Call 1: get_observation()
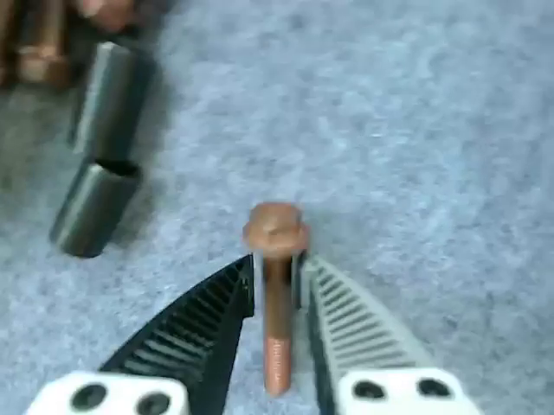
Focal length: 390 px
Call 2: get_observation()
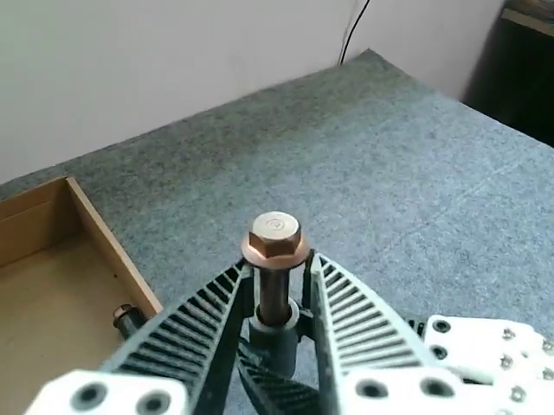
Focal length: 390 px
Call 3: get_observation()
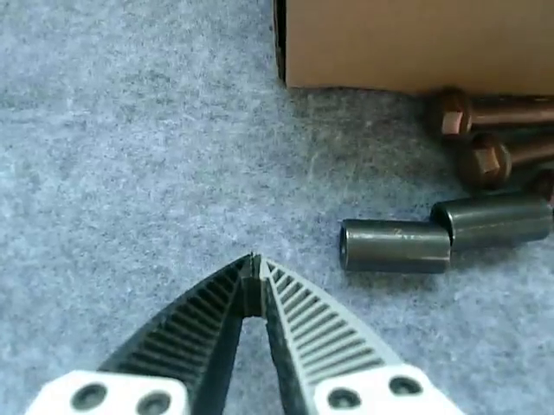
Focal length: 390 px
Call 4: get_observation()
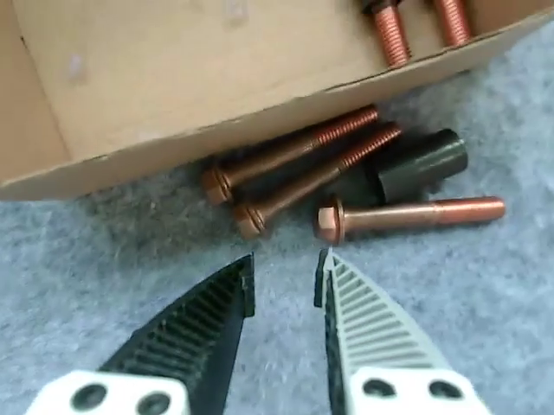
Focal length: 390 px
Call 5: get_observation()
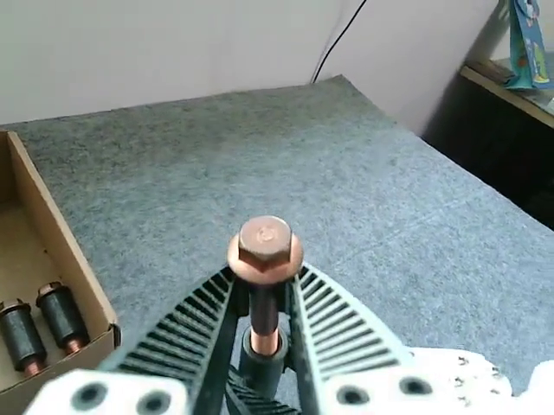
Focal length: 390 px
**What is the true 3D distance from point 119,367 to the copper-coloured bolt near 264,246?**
4.6 centimetres

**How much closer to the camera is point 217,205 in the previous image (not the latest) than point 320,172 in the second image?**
29.6 centimetres

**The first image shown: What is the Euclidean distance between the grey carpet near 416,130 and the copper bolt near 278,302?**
6.7 centimetres

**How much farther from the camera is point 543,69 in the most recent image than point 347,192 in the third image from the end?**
86.8 centimetres

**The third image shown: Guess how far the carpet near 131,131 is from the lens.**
15.2 centimetres

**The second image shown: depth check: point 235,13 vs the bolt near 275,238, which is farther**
Point 235,13

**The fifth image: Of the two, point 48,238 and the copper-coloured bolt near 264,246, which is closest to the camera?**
The copper-coloured bolt near 264,246

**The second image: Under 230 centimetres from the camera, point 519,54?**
Yes

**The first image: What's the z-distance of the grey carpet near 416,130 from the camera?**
11.4 centimetres

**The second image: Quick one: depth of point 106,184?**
40.8 centimetres

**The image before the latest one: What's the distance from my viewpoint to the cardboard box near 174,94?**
15.8 centimetres

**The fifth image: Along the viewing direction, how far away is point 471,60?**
105.1 centimetres

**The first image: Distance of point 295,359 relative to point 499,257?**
7.6 centimetres

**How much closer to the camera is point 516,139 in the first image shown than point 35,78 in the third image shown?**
4.7 centimetres

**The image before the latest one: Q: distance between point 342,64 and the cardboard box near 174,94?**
6.8 centimetres

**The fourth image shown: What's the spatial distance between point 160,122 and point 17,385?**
12.5 centimetres

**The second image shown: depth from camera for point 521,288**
35.9 centimetres

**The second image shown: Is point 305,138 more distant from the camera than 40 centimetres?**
Yes

